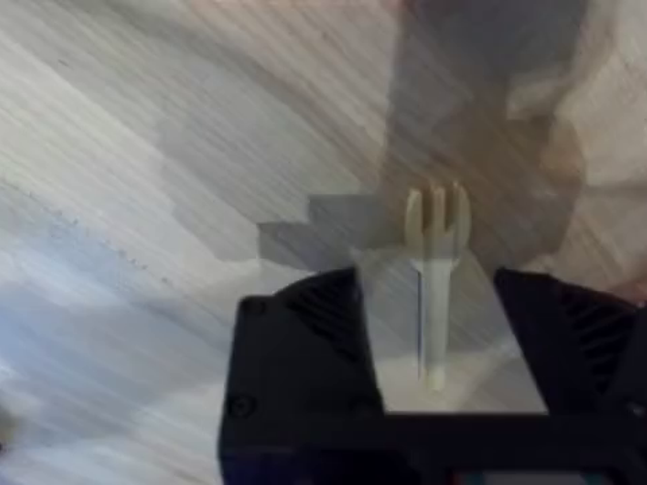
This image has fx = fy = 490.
| the spot at [560, 113] depth from viewpoint (inches) | 6.8 |
| the spot at [422, 240] observed depth (inches) | 7.7 |
| lens-to-spot at [165, 228] distance (inches) | 7.5 |
| the spot at [26, 101] z-depth (inches) | 6.4 |
| farther-by the spot at [449, 396] vs the spot at [112, 259] (inches) | 2.3 |
